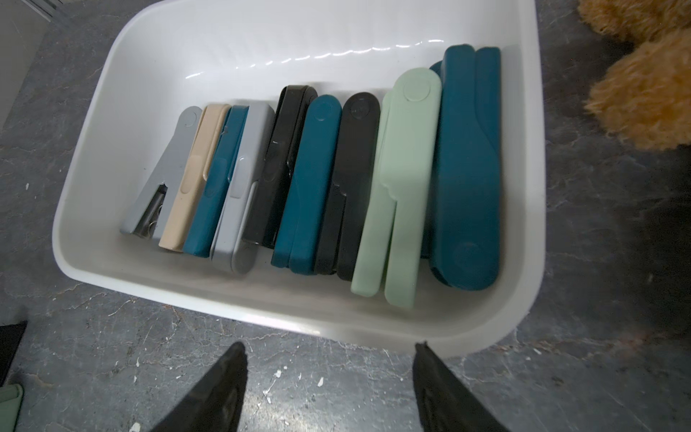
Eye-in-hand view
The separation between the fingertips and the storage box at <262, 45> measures 26.3 cm.
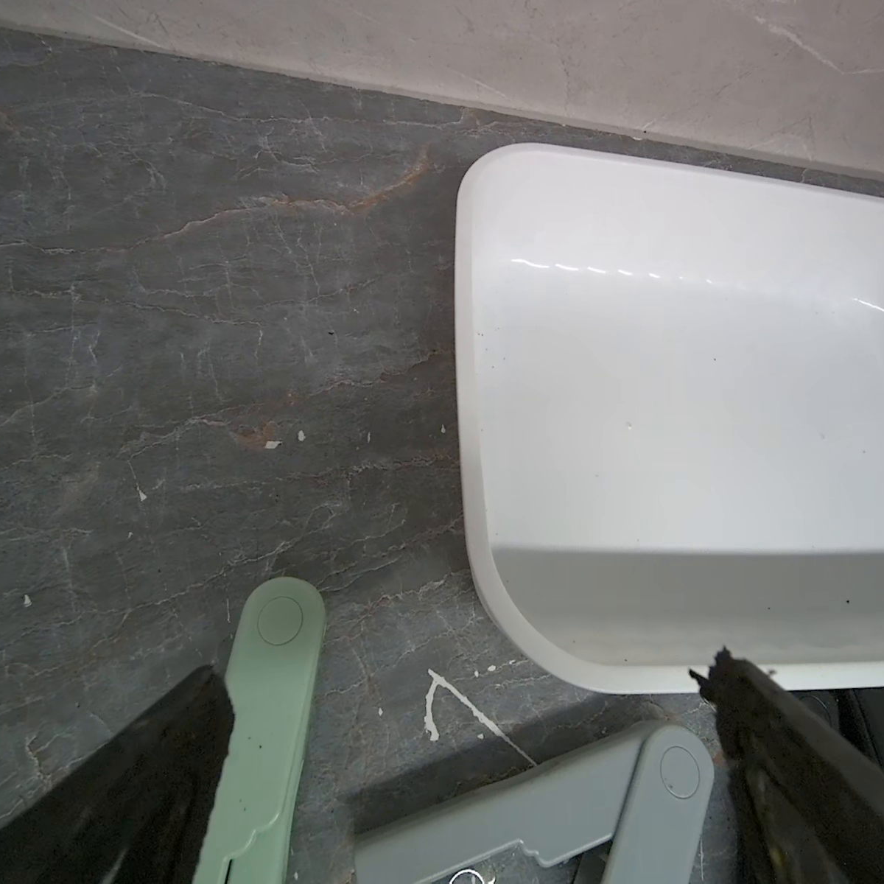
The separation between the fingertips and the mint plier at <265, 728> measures 12.1 cm.
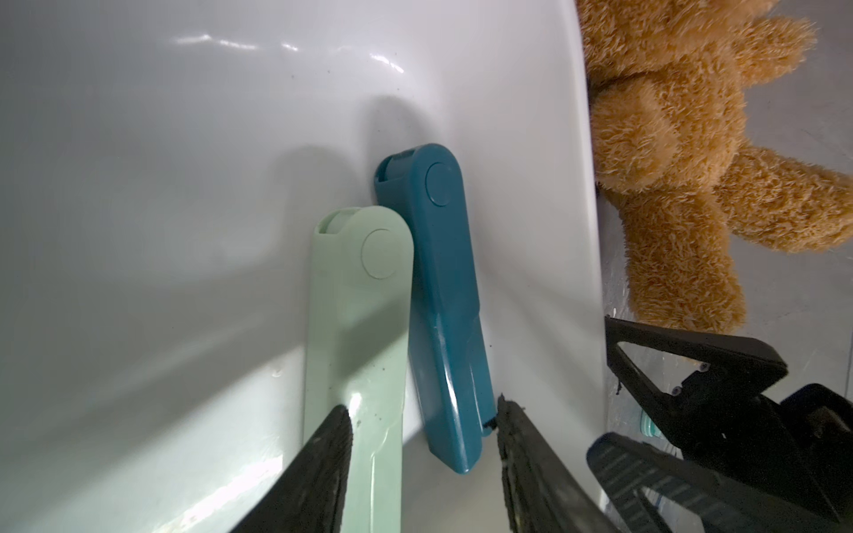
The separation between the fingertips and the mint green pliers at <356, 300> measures 4.3 cm.
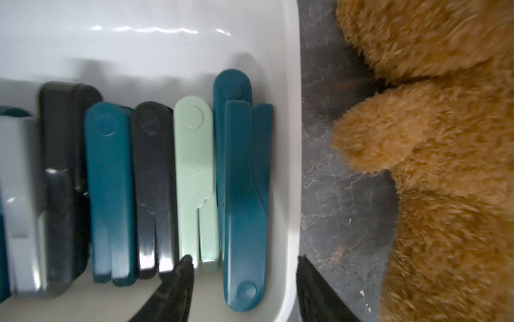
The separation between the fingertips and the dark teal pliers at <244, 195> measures 4.0 cm.
